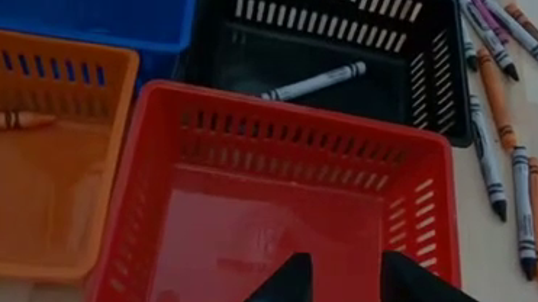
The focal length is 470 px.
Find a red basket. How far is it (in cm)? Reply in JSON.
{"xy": [258, 180], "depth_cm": 26.7}
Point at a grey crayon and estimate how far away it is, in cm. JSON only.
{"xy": [519, 154], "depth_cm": 31.2}
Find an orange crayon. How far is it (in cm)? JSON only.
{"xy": [487, 67], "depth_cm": 34.2}
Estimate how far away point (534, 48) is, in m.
0.365
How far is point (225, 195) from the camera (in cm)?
25.9
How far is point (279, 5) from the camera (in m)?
0.299
